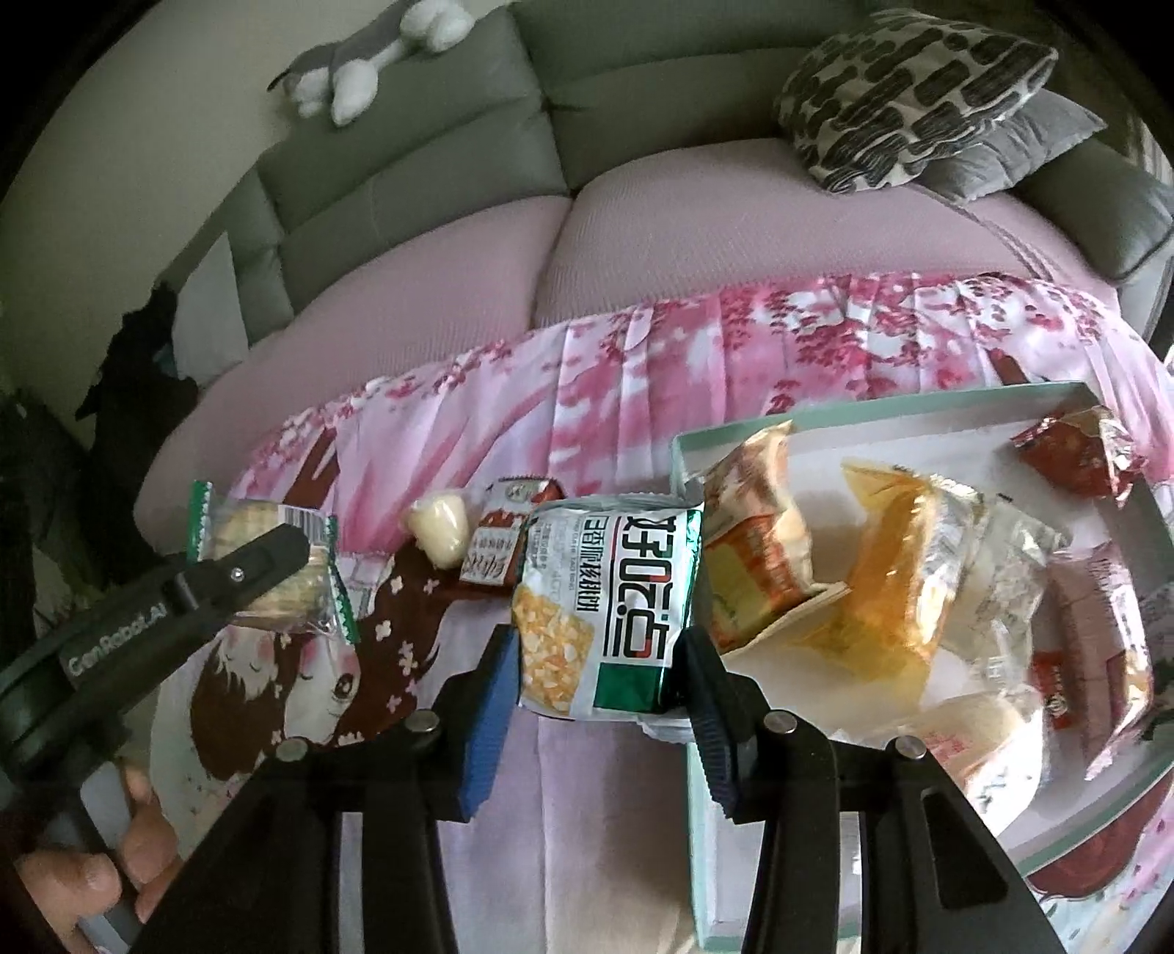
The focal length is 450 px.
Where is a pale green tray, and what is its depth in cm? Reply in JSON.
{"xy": [694, 843], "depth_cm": 12.3}
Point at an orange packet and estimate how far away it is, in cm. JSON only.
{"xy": [888, 557], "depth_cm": 13.7}
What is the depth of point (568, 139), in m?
0.645
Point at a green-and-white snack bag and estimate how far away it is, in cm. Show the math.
Pixel: (608, 609)
Edge pixels: (513, 595), (689, 616)
Size in the image = √((689 − 513)² + (616 − 595)²) = 177 px
Physical size ≈ 4.8 cm
Distance from the camera = focal length × physical size / size in the image = 450 × 4.8 / 177 = 12.2 cm
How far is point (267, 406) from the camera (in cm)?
57.5
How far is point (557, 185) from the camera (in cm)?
71.6
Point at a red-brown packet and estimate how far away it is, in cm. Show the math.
Pixel: (507, 543)
Edge pixels: (473, 583), (534, 476)
Size in the image = √((534 − 473)² + (583 − 476)²) = 123 px
Physical size ≈ 6.6 cm
Distance from the camera = focal length × physical size / size in the image = 450 × 6.6 / 123 = 24.1 cm
